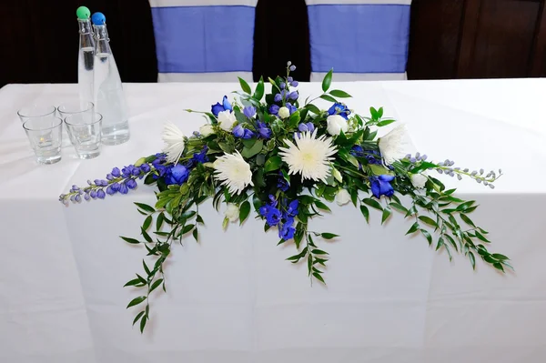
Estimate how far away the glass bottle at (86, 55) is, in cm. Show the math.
Endpoints: (83, 6), (85, 104)
Real size ≈ 19.4 cm
Apparent size = √((85 − 83)² + (104 − 6)²) = 98 px
Focal length ≈ 570 px
Distance from the camera = focal length × real size ÷ apparent size = 570 × 19.4 ÷ 98 = 112.8 cm
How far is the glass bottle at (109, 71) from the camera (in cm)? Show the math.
Endpoints: (92, 14), (118, 144)
Real size ≈ 26.3 cm
Apparent size = √((118 − 92)² + (144 − 14)²) = 133 px
Distance from the camera = focal length × real size ÷ apparent size = 570 × 26.3 ÷ 133 = 112.7 cm
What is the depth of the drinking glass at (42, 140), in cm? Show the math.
Endpoints: (42, 117), (42, 164)
Real size ≈ 8.6 cm
Apparent size = 164 − 117 = 47 px
Distance from the camera = focal length × real size ÷ apparent size = 570 × 8.6 ÷ 47 = 104.3 cm
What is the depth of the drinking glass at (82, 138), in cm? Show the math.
Endpoints: (82, 112), (82, 159)
Real size ≈ 8.8 cm
Apparent size = 159 − 112 = 47 px
Distance from the camera = focal length × real size ÷ apparent size = 570 × 8.8 ÷ 47 = 106.7 cm
